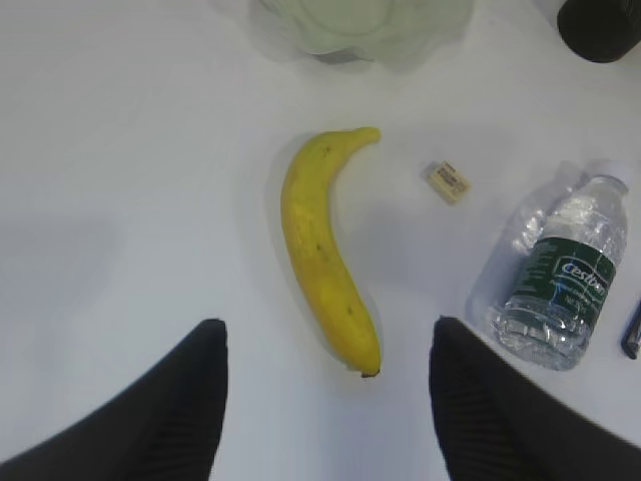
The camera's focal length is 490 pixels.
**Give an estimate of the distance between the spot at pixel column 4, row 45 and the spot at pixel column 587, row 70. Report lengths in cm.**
50.8

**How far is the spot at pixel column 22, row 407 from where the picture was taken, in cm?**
31.8

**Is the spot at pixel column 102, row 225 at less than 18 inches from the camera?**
Yes

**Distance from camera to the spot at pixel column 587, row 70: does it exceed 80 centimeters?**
No

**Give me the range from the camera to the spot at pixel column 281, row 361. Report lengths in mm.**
350

